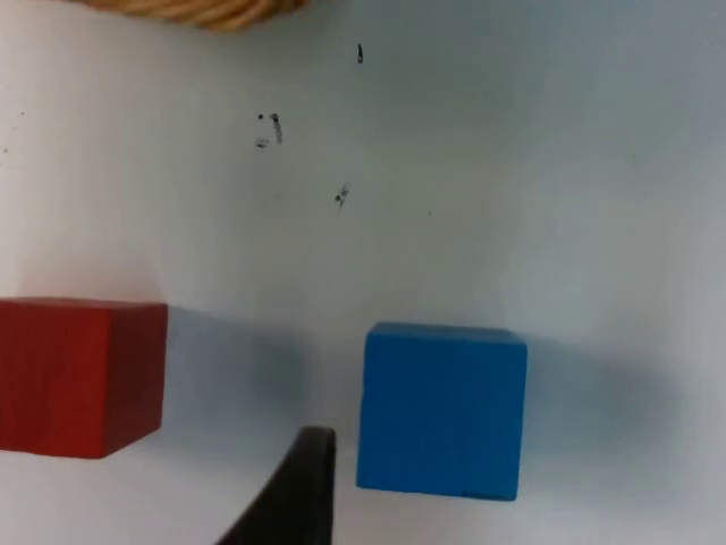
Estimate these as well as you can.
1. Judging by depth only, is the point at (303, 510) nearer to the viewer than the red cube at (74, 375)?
yep
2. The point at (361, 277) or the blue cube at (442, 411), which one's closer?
blue cube at (442, 411)
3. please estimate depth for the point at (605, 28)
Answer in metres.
0.262
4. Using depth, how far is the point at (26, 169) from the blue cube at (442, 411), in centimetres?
19.4
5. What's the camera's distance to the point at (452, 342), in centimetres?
21.7
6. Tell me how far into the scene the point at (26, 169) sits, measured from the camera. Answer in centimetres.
28.2
